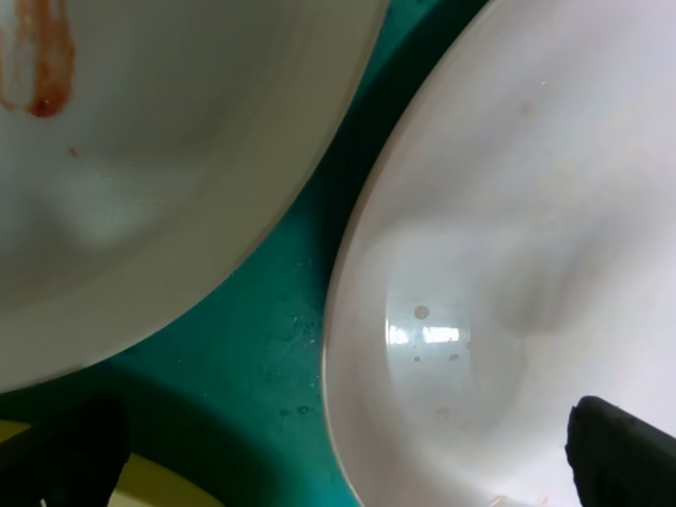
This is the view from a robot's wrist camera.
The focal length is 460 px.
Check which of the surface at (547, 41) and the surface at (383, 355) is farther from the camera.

the surface at (383, 355)

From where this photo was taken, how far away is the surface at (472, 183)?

about 95 millimeters

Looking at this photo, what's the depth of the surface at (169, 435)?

about 121 millimeters

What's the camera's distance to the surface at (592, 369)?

about 119 millimeters

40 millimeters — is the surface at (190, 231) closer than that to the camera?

no

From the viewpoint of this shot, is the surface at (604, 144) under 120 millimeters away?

yes

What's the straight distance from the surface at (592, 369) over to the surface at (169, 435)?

about 113 millimeters

